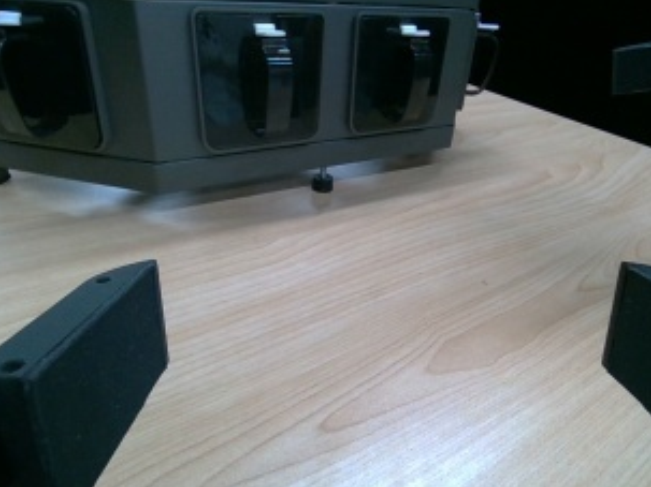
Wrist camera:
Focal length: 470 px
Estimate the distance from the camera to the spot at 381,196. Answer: 0.382 m
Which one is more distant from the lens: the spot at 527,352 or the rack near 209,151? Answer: The rack near 209,151
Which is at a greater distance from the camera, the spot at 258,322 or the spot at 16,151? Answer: The spot at 16,151
